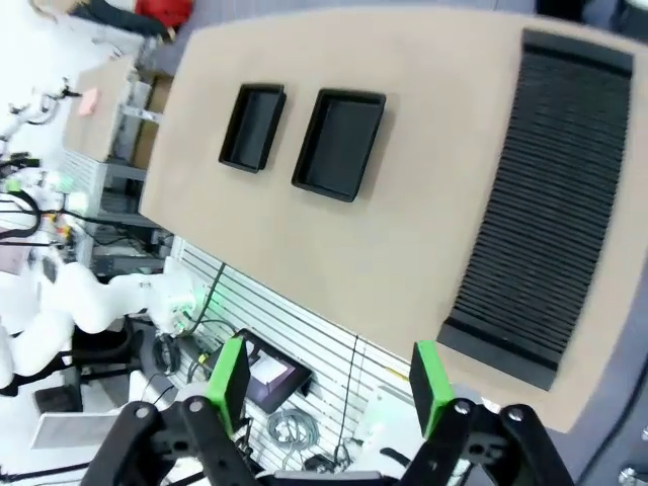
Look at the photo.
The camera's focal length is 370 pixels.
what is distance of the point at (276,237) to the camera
0.706 metres
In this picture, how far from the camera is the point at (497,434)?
0.088 metres
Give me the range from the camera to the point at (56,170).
2.159 metres
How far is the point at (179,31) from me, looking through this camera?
2.540 metres
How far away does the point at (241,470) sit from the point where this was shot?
0.073 metres
